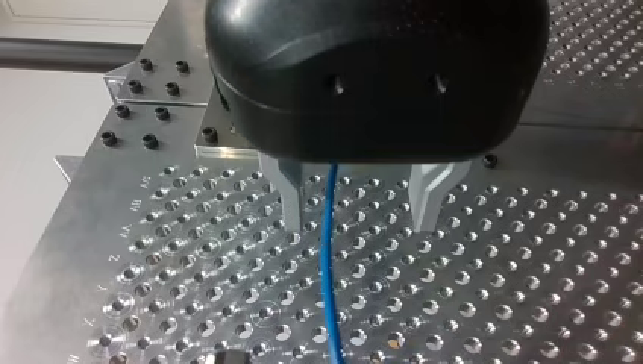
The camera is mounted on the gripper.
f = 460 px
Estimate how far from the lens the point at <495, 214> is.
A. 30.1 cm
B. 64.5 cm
A
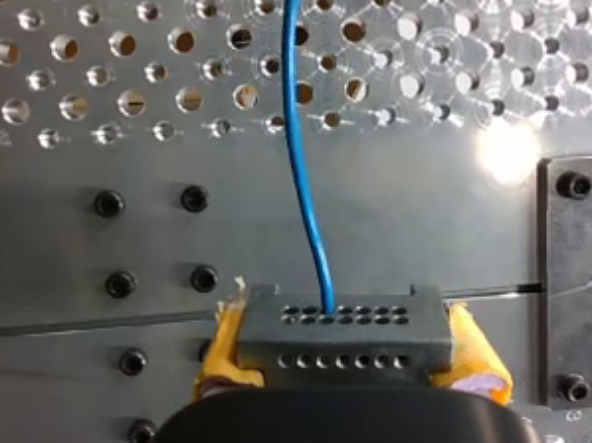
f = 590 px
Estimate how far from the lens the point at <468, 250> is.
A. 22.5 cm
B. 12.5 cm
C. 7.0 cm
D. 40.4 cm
A
